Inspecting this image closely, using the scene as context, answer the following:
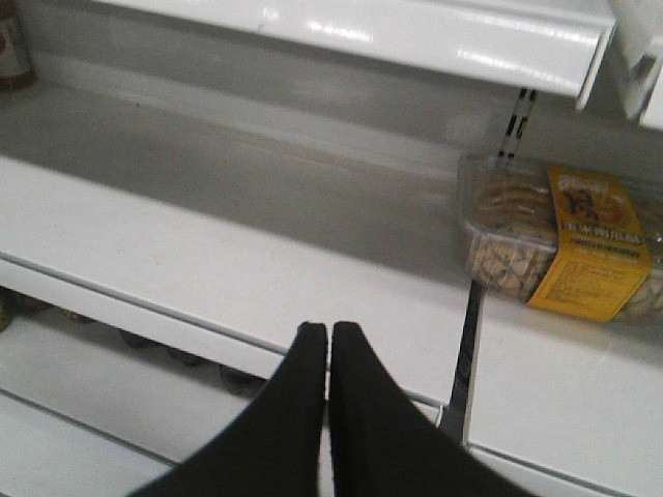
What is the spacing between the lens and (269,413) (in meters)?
0.078

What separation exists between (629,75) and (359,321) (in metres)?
0.303

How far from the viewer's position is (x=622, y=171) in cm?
57.7

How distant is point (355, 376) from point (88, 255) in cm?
48.8

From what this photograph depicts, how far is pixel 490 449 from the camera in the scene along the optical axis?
1.223 feet

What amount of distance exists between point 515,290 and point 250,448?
456 mm

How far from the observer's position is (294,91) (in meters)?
0.666

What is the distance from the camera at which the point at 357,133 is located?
2.194 ft

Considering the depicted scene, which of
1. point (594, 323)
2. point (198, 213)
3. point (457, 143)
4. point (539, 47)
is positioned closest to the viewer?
point (539, 47)

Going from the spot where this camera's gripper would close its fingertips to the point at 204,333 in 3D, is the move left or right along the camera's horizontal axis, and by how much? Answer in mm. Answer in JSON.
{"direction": "left", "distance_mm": 111}

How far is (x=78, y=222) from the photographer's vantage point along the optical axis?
55.2cm

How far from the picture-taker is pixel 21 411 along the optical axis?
0.682m

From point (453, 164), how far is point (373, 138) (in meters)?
0.107

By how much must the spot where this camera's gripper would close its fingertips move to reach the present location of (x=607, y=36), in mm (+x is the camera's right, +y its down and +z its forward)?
(115, -113, 96)

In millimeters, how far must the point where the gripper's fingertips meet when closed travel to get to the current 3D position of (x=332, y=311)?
357

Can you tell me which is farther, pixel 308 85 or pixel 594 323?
pixel 308 85

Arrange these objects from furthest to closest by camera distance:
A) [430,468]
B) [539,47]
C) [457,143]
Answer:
[457,143]
[539,47]
[430,468]

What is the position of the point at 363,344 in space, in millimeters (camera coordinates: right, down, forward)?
(6, 23, 104)

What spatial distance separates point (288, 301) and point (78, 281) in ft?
0.655

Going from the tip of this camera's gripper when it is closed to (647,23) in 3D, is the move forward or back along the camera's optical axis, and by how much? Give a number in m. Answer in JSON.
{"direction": "forward", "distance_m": 0.099}

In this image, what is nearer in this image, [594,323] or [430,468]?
[430,468]

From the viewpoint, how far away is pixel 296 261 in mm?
526

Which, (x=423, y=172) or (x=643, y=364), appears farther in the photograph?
(x=423, y=172)

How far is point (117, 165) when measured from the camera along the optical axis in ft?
2.119

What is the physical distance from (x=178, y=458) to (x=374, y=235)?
1.205 ft

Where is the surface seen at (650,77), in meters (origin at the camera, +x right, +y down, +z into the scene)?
(0.124, -0.061, 0.201)

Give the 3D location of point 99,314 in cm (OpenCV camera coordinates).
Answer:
(-21.6, 7.6, 48.1)
